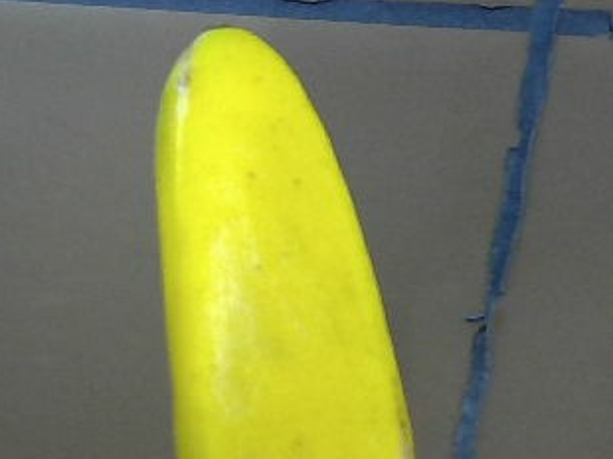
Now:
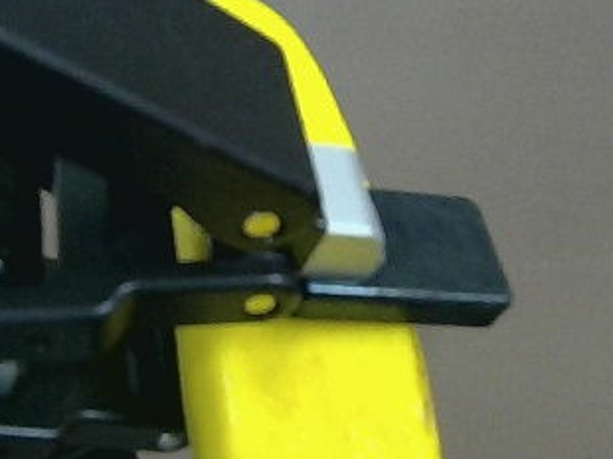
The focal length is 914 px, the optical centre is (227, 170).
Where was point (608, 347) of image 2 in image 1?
hidden
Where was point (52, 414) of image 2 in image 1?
moved
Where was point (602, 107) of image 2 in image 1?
[353, 160]
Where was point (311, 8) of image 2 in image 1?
[111, 55]
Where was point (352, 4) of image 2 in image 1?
[148, 53]
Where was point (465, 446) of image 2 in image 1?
out of view
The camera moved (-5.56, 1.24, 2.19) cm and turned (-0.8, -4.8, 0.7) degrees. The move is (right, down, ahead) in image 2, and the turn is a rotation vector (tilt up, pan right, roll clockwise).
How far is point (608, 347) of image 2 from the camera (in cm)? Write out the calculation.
In image 1: hidden, so can't triangulate
Estimated depth ~ 31.0 cm
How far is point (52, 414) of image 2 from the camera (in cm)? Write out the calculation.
In image 1: it moved, so can't triangulate
Estimated depth ~ 12.2 cm
